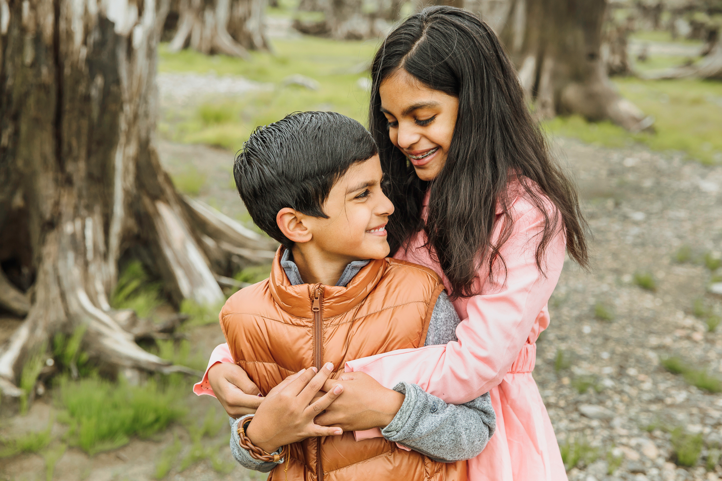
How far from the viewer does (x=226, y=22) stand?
1320cm

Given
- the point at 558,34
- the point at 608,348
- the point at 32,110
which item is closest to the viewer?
the point at 32,110

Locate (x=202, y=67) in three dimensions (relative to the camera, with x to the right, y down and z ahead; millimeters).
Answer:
(-2999, -3264, 10867)

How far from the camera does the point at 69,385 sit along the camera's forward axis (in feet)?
9.07

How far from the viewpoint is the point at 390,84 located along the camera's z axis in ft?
5.54

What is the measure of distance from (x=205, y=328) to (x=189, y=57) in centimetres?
957

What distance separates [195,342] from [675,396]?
2.64 metres

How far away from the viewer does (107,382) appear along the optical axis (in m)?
2.82

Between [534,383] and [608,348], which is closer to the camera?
[534,383]

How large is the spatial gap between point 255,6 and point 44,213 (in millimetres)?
11913

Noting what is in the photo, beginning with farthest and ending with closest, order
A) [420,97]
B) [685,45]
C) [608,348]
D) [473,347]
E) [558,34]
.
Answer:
1. [685,45]
2. [558,34]
3. [608,348]
4. [420,97]
5. [473,347]

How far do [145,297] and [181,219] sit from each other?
55 centimetres

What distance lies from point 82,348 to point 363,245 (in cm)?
210

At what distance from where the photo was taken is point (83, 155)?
301 centimetres

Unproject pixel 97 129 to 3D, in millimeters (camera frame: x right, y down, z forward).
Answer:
(-1367, -578, 2986)

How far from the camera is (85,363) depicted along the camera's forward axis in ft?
9.58

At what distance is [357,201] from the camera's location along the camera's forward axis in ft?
4.94

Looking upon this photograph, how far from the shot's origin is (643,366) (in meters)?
3.35

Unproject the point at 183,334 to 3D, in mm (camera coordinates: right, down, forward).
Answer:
(-983, 521, 3191)

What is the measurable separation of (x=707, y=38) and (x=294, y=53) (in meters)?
11.1

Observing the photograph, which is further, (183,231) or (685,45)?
(685,45)

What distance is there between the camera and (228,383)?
152 cm

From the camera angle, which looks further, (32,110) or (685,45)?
(685,45)
